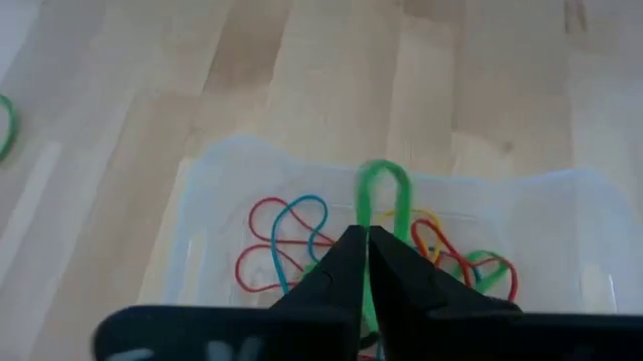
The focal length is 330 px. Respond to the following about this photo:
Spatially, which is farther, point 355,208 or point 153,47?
point 153,47

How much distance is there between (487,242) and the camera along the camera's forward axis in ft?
0.712

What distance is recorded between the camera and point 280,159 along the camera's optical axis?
22.6cm

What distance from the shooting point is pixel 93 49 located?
0.243 metres

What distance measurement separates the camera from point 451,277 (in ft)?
0.228

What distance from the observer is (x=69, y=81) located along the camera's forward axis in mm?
234

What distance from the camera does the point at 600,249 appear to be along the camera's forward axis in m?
0.221

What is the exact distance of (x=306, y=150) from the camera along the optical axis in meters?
0.229

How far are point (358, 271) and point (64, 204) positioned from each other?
0.222m

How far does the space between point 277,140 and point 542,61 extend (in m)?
0.226

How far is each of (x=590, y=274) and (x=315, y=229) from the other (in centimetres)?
18.6

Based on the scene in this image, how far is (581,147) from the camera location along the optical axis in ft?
0.798

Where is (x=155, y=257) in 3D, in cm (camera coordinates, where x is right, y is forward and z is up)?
(-10.6, 20.3, -4.6)

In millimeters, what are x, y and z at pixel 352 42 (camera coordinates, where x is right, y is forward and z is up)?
(22, 259, 113)

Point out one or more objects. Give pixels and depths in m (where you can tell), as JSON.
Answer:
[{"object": "green rubber band", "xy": [382, 191]}, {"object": "bin", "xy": [442, 195], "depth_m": 0.226}]

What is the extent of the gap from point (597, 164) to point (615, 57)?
0.344 ft

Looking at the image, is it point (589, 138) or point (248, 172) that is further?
point (589, 138)
